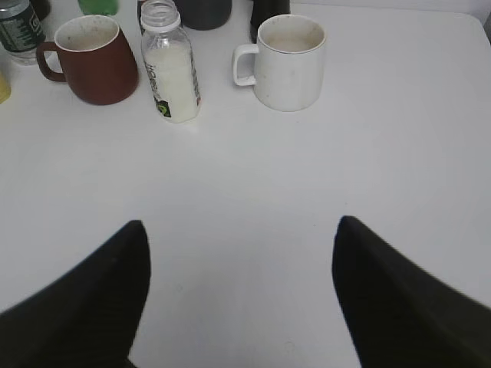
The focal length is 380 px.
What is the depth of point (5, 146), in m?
0.445
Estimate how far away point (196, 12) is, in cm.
56.5
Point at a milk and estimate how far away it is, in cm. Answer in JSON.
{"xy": [170, 64], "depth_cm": 39.8}
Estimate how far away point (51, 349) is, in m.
0.060
